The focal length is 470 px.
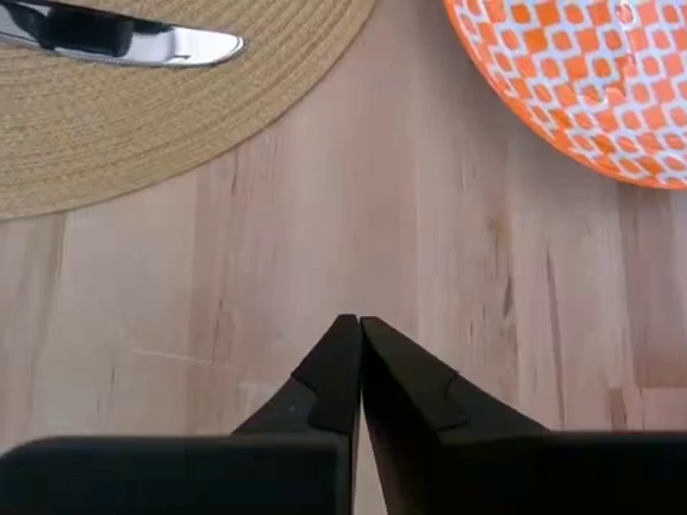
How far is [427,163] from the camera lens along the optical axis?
0.198 metres

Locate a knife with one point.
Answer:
(80,33)

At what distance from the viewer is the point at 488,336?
192 millimetres

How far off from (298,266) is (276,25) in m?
0.100

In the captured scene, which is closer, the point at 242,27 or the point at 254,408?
the point at 254,408

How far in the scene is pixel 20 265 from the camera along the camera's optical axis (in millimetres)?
149

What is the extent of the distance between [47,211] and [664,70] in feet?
0.922

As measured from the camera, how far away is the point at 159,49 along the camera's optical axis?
17.2 cm

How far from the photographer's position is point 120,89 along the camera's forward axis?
16.7 cm

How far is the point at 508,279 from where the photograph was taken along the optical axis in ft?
0.652

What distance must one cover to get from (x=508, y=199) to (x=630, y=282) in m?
0.069

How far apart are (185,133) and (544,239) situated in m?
0.156

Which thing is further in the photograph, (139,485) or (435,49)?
(435,49)

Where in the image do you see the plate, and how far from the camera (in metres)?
[623, 77], 0.226 metres

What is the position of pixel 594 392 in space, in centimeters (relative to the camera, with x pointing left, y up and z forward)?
(-10.6, -5.7, 20.1)

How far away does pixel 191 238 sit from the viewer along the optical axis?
0.544 feet

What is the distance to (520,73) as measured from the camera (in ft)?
0.678

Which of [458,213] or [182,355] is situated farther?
[458,213]

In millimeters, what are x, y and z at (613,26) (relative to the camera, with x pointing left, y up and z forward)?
(-131, 112, 231)
